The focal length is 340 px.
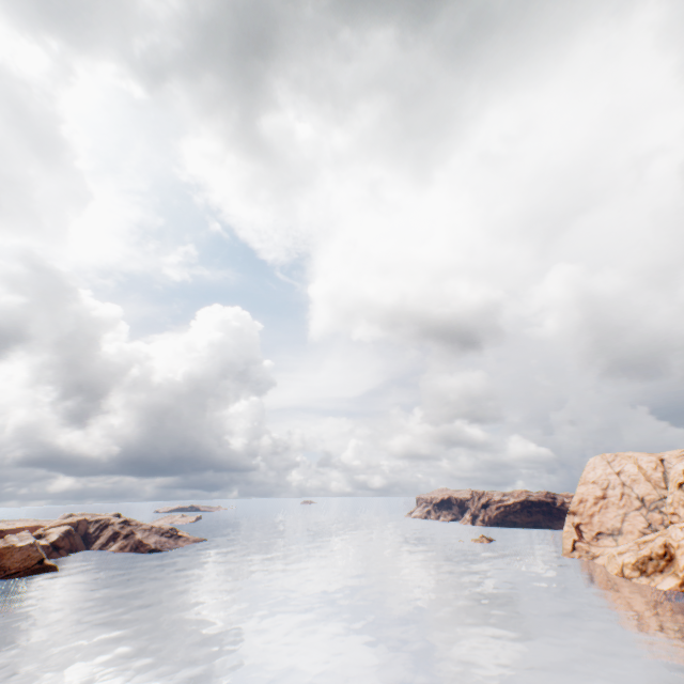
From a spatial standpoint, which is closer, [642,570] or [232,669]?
[232,669]

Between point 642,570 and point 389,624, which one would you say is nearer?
point 389,624

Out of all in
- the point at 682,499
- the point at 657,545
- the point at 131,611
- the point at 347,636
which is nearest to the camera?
the point at 347,636

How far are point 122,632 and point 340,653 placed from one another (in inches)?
1336

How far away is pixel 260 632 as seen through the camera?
50.8 metres

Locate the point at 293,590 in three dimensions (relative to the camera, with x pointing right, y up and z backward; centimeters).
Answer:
(-995, -5086, -7000)

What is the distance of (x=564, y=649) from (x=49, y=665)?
65166 mm

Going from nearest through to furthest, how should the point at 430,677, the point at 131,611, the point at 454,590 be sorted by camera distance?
the point at 430,677, the point at 131,611, the point at 454,590

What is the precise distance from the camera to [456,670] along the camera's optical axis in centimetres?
3981

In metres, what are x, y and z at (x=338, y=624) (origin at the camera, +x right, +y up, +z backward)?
(-0.58, -43.83, -53.03)

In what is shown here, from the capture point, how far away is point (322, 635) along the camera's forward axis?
162 ft

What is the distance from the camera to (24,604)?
64250mm

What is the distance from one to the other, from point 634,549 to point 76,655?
106 metres

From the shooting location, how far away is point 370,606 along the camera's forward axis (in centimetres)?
6041

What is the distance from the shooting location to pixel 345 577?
7875cm

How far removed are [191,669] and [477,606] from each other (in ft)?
151

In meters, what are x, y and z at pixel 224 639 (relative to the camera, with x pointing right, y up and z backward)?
(-16.62, -42.26, -48.56)

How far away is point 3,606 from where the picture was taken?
63375 millimetres

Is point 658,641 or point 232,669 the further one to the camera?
point 658,641

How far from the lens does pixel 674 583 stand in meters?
67.1

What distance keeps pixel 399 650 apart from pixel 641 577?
2467 inches

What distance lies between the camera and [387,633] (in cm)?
4978

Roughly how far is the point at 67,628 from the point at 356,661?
45.8m
